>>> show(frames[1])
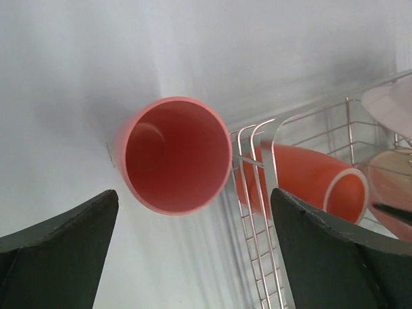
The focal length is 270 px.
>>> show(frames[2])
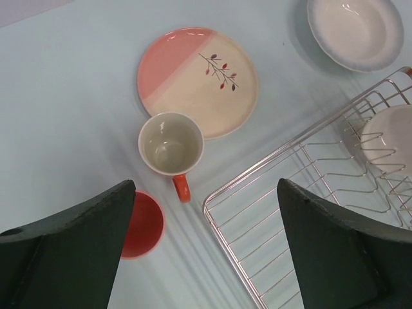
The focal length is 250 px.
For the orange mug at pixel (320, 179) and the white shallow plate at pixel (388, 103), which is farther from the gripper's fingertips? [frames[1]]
The white shallow plate.
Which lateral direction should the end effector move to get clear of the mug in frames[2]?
Right.
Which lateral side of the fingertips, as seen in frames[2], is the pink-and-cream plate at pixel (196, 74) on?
Left.
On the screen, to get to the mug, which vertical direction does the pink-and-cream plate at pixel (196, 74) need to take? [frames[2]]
Down.
